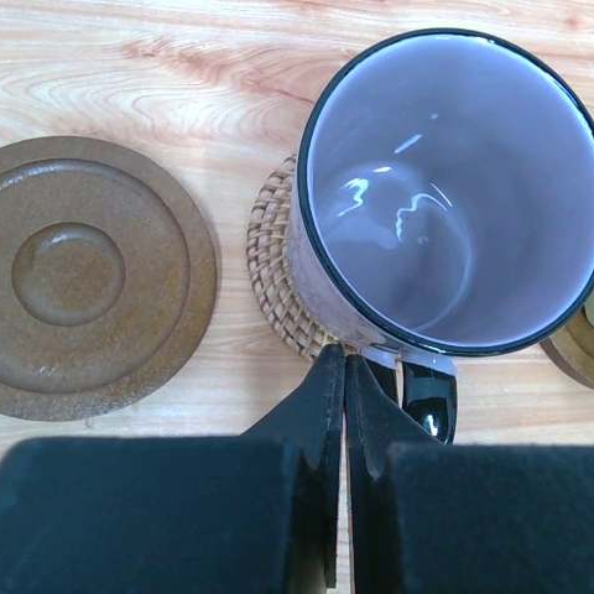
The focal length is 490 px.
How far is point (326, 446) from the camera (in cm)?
7.8
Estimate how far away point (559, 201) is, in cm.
14.5
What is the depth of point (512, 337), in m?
0.126
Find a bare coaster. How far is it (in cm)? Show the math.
Position in the image: (67, 275)
Opposite edges: (79, 137), (79, 417)
Size in the image = 417 - 137 = 280 px
Actual size ≈ 10.8 cm
Distance from the camera = focal length · actual size / size in the image = 490 · 10.8 / 280 = 18.9 cm
